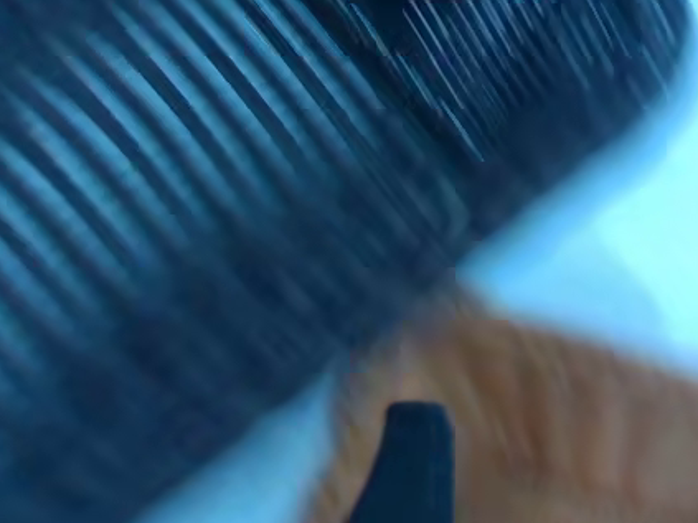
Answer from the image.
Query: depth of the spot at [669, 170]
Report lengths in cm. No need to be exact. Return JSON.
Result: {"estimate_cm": 48}
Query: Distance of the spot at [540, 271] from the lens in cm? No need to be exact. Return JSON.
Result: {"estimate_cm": 48}
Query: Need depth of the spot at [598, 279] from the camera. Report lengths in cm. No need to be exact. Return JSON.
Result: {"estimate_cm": 47}
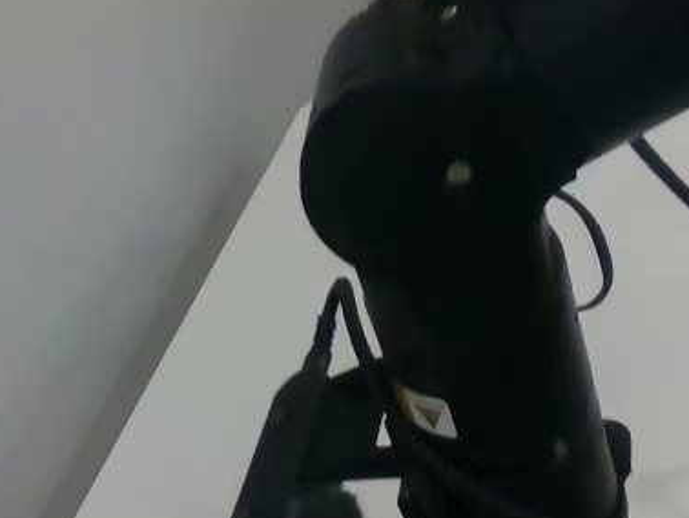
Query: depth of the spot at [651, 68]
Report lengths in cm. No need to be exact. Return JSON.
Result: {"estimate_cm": 27}
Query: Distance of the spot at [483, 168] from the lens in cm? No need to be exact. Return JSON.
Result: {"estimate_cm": 29}
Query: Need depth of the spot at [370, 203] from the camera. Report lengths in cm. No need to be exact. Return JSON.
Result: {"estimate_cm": 30}
